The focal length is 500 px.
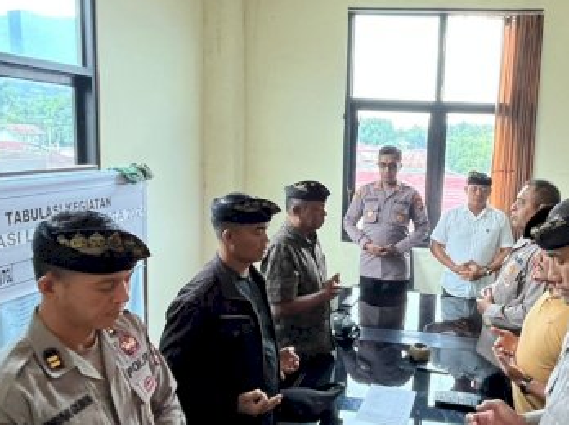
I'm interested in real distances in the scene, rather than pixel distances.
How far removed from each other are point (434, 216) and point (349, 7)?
2.02m

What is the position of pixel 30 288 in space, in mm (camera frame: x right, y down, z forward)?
(-953, 296, 2216)

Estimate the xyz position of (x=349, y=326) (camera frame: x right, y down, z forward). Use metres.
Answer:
(0.33, 0.55, 2.40)

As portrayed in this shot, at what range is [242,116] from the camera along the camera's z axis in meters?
4.77

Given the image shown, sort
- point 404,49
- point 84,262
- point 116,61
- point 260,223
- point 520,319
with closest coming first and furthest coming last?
1. point 84,262
2. point 260,223
3. point 520,319
4. point 116,61
5. point 404,49

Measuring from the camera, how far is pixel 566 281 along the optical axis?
1.08 meters

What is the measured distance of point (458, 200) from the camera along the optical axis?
4376 millimetres

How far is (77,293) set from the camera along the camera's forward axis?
46.3 inches

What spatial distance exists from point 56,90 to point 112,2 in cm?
72

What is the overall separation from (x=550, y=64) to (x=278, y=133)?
2.47 meters

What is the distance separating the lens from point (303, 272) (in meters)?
2.26

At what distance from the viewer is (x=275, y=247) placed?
7.33 ft

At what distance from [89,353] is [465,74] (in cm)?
389

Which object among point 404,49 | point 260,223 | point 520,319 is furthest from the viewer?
point 404,49

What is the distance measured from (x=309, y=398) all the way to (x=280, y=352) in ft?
0.77

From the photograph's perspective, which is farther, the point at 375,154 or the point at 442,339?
the point at 375,154

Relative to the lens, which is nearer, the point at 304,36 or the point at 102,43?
the point at 102,43

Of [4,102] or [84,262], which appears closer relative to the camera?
[84,262]

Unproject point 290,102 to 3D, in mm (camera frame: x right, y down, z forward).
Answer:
(104, -1013, 4657)

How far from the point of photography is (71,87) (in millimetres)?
3355

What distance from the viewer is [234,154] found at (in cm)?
471

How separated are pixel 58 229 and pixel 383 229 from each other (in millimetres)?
2777

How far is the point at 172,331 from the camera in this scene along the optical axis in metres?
1.63
